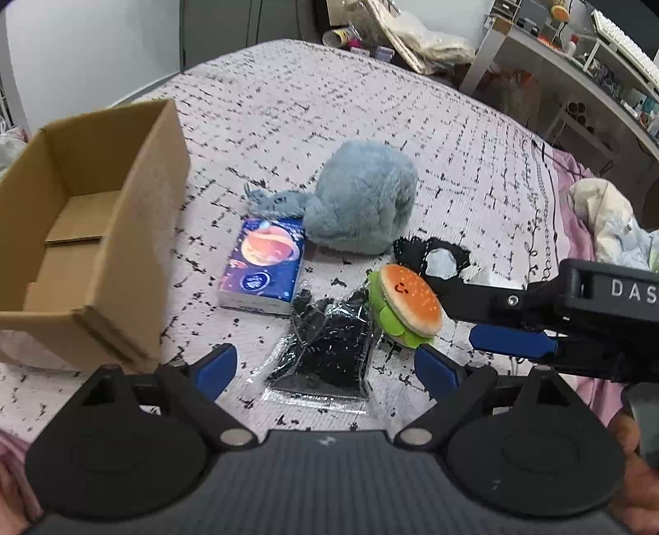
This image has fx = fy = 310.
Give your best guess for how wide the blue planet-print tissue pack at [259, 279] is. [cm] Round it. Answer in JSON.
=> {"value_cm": 5}
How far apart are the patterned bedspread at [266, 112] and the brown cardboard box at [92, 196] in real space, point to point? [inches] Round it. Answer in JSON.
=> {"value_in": 9}
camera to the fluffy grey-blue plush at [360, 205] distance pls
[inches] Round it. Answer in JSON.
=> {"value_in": 8}
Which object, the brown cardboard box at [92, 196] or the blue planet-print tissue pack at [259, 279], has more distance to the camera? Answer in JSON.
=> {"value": "brown cardboard box"}
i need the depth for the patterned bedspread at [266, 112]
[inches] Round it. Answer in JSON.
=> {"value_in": 14}
